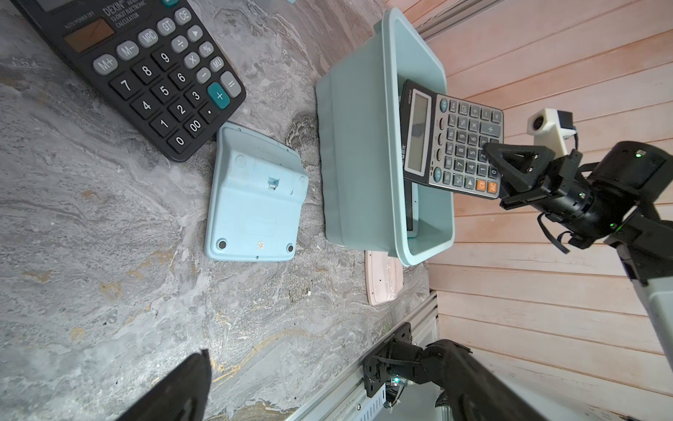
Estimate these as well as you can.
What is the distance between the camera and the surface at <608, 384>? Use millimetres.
566mm
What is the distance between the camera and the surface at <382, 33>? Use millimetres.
287mm
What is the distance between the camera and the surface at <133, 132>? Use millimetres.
213mm
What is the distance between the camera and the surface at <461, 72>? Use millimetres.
707mm
